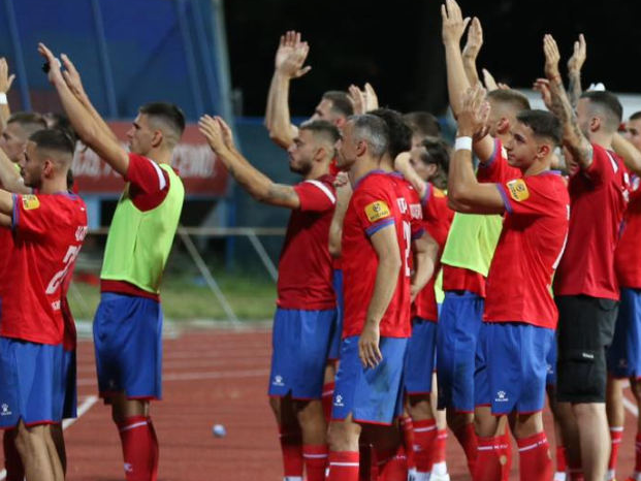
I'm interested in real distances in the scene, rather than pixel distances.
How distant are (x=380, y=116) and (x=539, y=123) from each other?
0.84 meters

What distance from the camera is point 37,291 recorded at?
1566 centimetres

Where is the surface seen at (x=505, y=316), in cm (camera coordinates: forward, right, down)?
(1592, 92, 38)

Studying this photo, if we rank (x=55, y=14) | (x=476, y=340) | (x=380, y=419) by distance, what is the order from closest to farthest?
(x=380, y=419), (x=476, y=340), (x=55, y=14)

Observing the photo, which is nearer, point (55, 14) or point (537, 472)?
point (537, 472)

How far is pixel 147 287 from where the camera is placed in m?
17.1

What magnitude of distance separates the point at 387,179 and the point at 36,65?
45533 mm

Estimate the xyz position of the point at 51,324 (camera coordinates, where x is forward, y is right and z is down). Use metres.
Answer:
(15.76, -1.33, 0.42)

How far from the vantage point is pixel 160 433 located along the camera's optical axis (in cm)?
2680

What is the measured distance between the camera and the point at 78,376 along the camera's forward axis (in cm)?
3558

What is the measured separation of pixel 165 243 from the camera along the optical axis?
679 inches

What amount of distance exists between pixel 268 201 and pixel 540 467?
2489 mm

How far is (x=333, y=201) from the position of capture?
708 inches

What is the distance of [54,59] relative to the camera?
15766mm

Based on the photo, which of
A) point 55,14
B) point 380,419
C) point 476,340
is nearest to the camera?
point 380,419

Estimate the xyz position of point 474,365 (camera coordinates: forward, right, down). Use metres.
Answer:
(17.11, 0.83, 0.67)

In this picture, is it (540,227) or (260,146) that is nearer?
(540,227)

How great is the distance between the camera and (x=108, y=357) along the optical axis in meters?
17.0

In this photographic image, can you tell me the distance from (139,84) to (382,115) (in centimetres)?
4648

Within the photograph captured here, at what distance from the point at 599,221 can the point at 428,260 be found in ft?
4.72

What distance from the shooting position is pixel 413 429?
18640mm

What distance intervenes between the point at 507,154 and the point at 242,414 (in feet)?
45.3

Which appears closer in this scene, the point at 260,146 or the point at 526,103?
the point at 526,103
